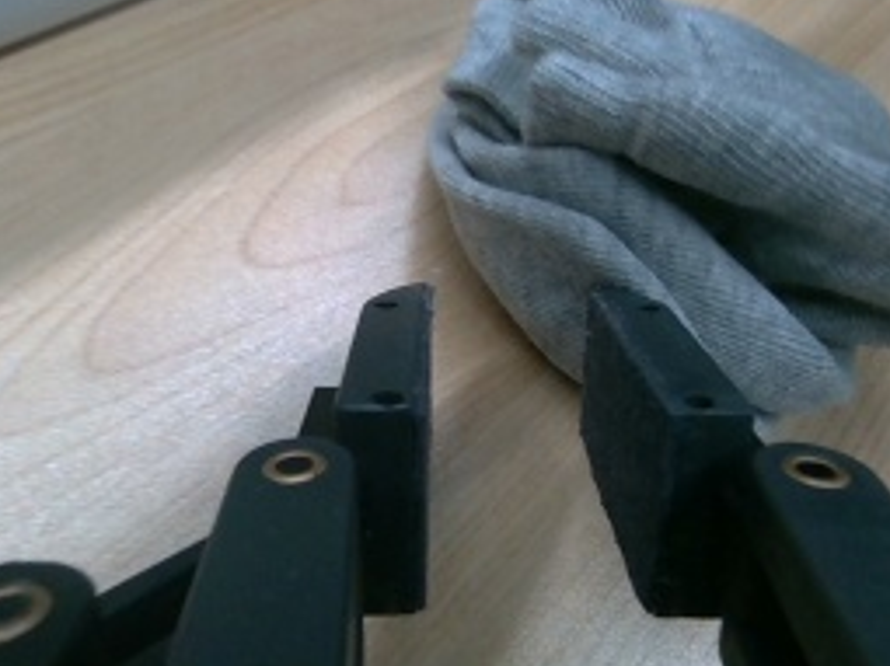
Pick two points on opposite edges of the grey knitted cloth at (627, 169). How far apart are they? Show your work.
True size ≈ 7.3 cm
Endpoints: (464, 55), (879, 345)
Size in the image = √((879 − 464)² + (345 − 55)²) = 506 px
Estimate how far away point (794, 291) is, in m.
0.10
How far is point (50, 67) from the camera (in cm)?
14.0
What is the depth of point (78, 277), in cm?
11.8
